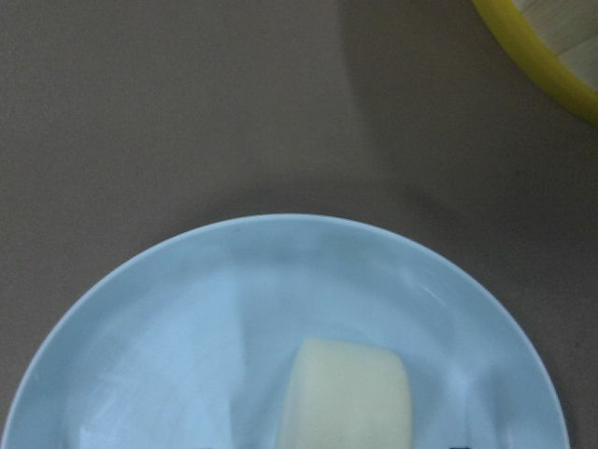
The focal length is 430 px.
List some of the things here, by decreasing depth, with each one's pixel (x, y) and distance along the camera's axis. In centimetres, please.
1. light blue plate: [192, 342]; 15.5 cm
2. white block: [340, 395]; 12.8 cm

